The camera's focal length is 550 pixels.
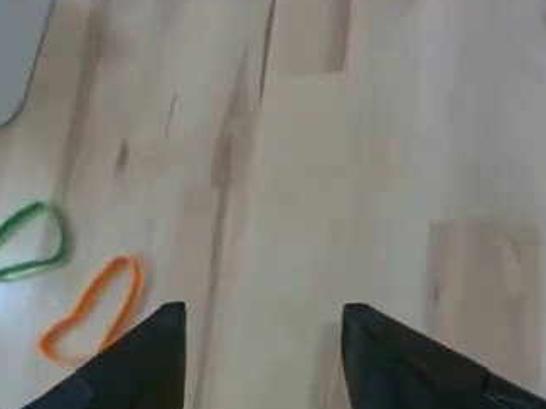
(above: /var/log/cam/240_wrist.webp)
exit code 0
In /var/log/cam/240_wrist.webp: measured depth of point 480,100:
10.2 in
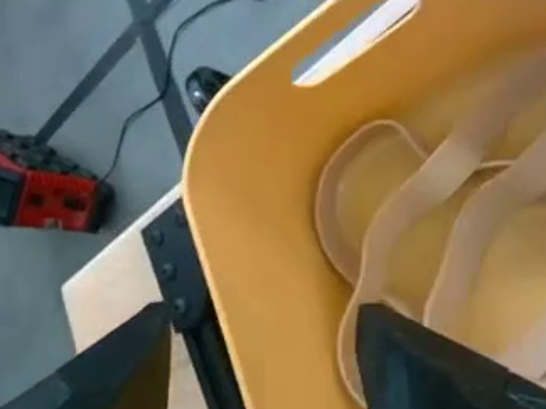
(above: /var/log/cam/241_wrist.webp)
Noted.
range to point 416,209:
7.9 in
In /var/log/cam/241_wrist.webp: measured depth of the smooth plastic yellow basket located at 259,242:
7.9 in
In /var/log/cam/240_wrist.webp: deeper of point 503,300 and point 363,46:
point 363,46
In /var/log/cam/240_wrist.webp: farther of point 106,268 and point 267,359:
point 106,268
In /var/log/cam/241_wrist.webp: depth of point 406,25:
7.0 in
